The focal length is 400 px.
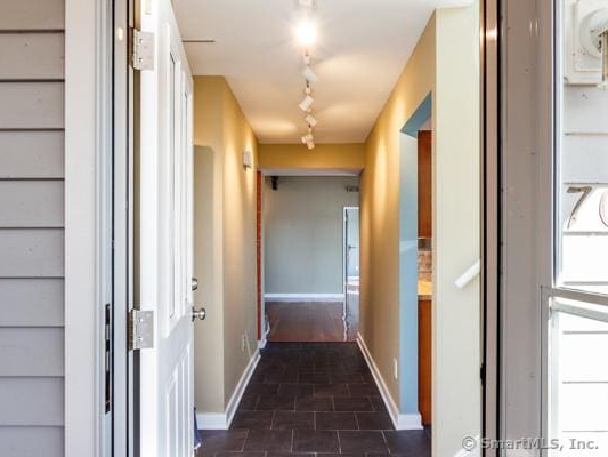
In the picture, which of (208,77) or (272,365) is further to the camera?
(272,365)

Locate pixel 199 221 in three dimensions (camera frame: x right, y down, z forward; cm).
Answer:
(-75, -5, 288)

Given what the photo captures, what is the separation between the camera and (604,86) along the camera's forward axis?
2.48 ft

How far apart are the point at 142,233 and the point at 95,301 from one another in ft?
0.70

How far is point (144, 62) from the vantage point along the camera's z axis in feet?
3.58

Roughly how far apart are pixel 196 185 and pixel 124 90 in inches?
72.8

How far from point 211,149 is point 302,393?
2152 millimetres

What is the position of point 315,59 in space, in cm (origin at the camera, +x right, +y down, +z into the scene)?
(7, -109, 260)

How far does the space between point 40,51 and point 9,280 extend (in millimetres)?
567

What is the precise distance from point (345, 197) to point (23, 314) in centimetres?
759

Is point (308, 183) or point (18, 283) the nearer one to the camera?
point (18, 283)

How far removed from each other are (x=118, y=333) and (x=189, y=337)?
0.66 meters

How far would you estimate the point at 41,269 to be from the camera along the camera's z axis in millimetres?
1000

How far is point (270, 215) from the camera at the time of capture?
27.7ft

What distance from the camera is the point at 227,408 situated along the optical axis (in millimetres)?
2933

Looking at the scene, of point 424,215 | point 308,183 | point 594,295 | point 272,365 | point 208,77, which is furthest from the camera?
point 308,183

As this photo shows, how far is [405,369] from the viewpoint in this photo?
2.80 meters

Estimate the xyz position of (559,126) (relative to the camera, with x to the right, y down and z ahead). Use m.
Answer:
(0.51, -0.21, 0.80)

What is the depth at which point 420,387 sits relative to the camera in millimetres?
2901

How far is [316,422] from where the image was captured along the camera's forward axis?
9.53ft

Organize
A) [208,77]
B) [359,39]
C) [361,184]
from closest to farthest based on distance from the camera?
[359,39] < [208,77] < [361,184]

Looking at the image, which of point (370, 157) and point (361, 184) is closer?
point (370, 157)

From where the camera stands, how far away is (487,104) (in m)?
0.96
